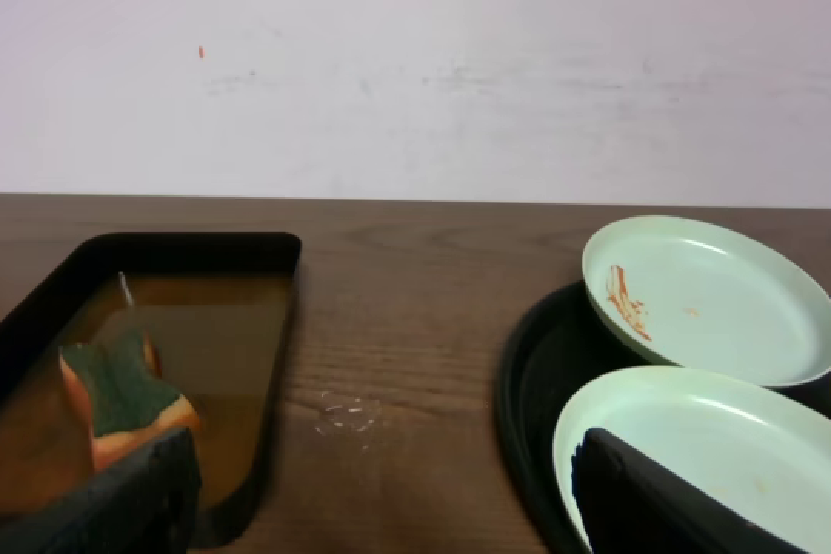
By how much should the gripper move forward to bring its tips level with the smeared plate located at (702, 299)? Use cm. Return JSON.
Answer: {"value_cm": 28.2}
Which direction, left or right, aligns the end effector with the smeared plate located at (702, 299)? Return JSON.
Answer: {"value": "right"}
